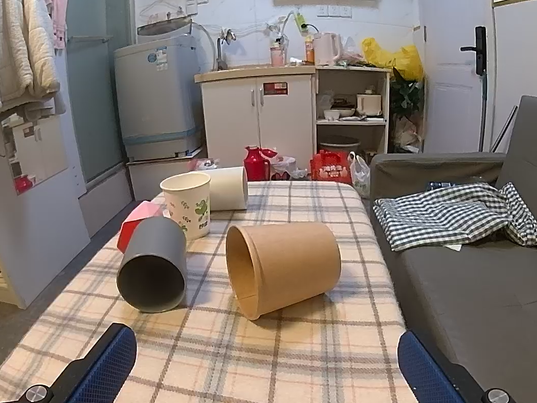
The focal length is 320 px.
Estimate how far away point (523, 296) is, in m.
0.542
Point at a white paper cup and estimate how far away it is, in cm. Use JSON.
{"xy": [184, 192], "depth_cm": 40.1}
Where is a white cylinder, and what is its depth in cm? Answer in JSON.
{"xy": [227, 187], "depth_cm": 48.9}
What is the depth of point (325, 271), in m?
0.283
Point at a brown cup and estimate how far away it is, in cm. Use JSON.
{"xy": [278, 265], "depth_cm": 26.1}
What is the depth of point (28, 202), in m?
1.086
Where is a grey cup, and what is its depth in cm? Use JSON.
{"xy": [159, 291], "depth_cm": 33.2}
